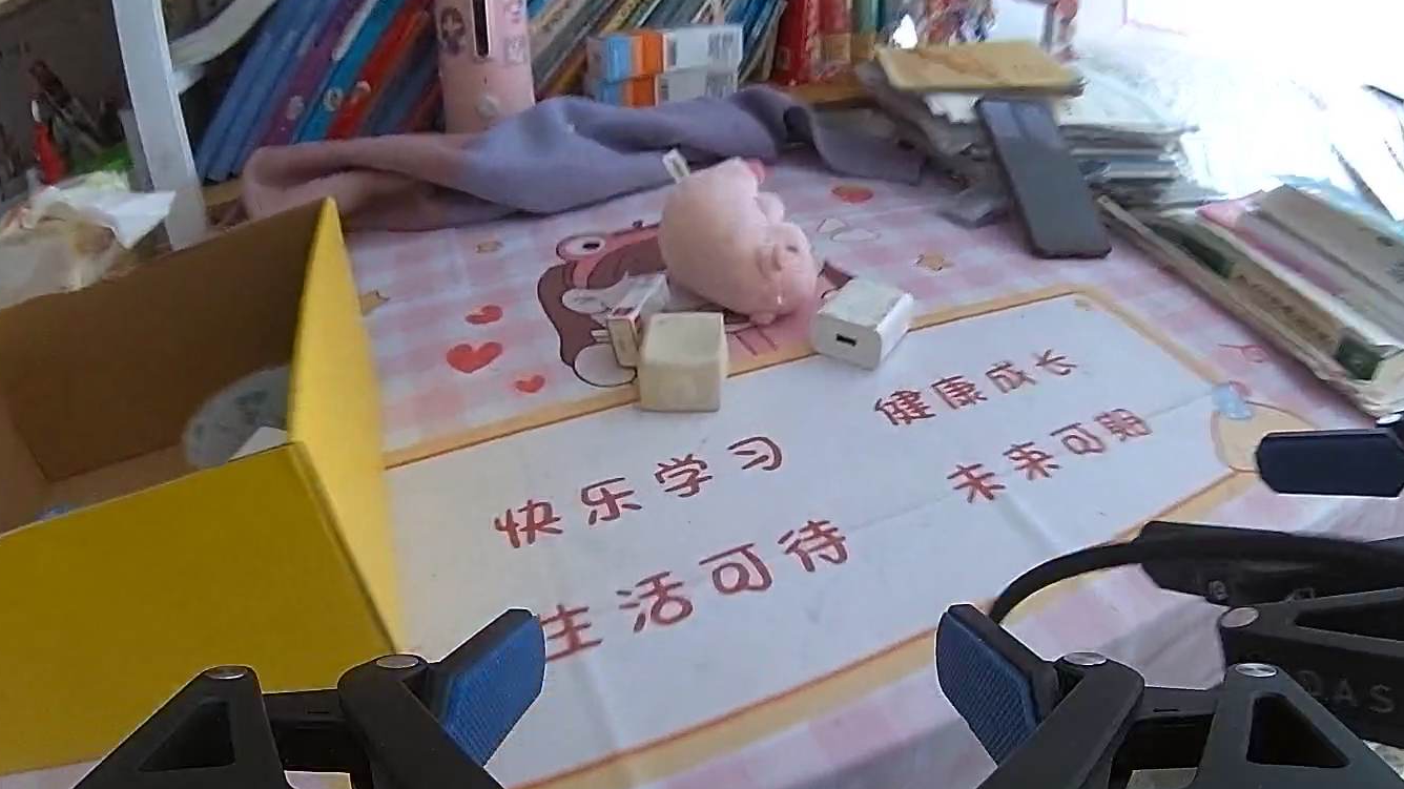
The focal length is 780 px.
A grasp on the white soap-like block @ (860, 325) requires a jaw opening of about 2 inches.
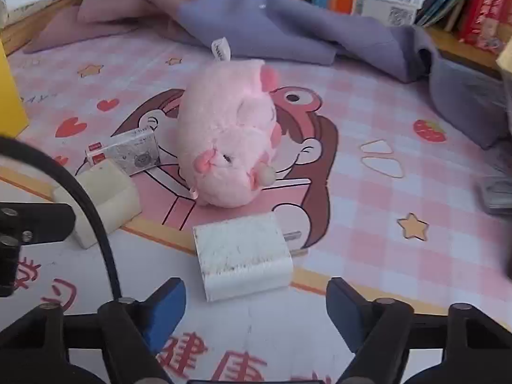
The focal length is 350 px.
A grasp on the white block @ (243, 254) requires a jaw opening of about 2 inches.
